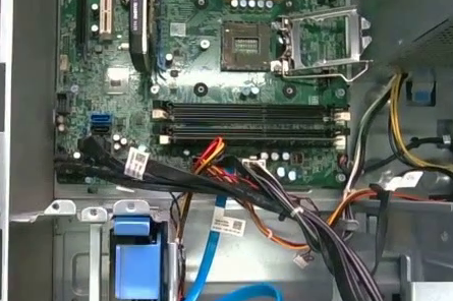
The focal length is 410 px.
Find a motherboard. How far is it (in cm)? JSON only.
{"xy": [199, 38], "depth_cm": 34.3}
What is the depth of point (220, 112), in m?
0.33
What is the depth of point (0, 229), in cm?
18.4
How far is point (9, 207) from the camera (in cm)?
18.7
